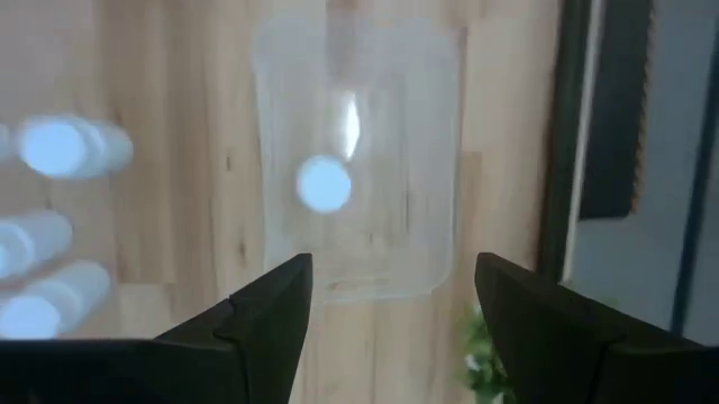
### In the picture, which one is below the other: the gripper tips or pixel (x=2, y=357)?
pixel (x=2, y=357)

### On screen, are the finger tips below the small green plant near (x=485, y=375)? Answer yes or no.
no

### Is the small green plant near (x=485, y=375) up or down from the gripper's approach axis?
down

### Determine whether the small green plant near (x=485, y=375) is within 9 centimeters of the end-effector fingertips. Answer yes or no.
no

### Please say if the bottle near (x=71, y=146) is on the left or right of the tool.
left

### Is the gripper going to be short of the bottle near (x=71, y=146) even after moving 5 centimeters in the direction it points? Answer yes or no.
yes

